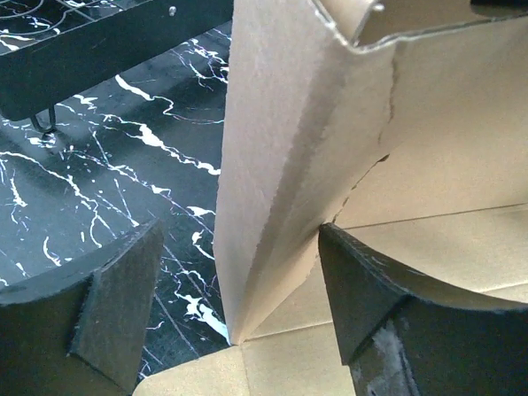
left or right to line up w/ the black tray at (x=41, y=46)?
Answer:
Left.
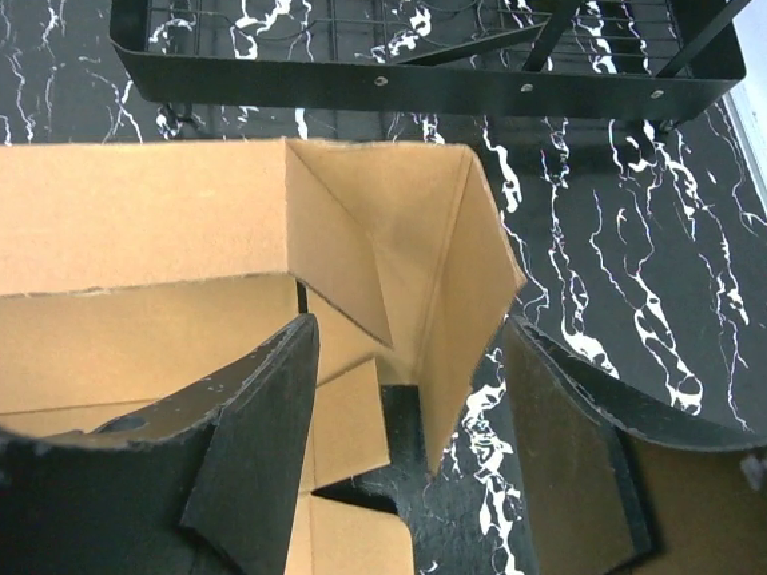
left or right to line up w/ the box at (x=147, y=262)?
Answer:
Left.
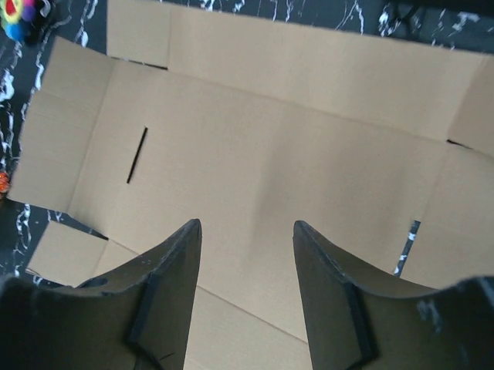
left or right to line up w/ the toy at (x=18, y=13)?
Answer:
Left.
